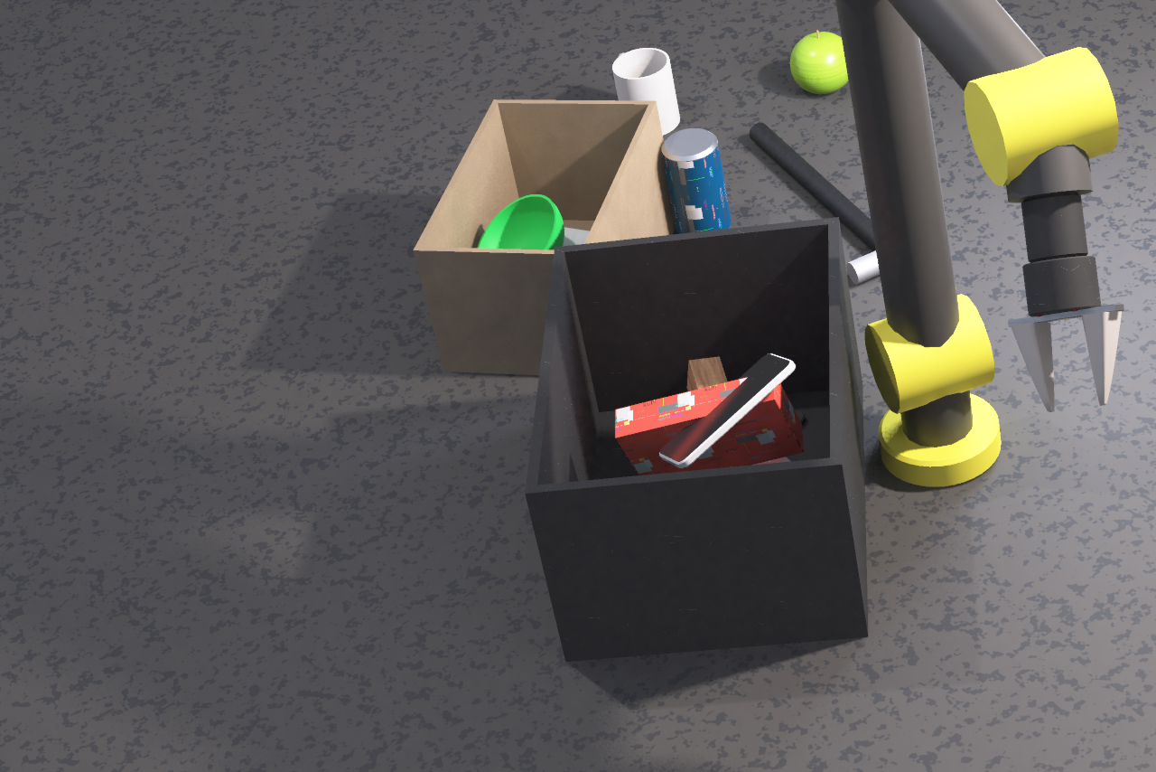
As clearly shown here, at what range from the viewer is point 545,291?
3.124m

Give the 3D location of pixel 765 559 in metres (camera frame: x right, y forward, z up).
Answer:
(0.179, 2.727, -0.165)

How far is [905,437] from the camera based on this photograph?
2.953m

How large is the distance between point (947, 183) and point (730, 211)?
25.8 centimetres

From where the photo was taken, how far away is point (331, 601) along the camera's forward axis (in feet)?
9.716

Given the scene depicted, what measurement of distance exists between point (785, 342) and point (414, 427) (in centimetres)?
43.0

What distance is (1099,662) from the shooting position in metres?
2.699

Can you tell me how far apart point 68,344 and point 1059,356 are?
3.868 feet

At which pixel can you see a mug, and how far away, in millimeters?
[648,82], 3501 millimeters

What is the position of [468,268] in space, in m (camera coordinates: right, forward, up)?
(-0.120, 3.133, 0.129)

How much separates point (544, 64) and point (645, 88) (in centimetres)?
26.6

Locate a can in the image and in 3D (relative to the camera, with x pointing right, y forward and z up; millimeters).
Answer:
(695, 181), at (136, 3296, 236)

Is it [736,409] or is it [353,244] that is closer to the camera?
[736,409]

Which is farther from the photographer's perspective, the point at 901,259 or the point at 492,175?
the point at 492,175

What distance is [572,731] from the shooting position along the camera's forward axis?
2749 mm

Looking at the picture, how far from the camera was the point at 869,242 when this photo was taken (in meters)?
3.267

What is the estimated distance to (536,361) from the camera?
10.475ft

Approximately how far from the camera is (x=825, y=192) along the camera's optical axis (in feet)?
10.985

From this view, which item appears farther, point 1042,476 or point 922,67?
point 1042,476
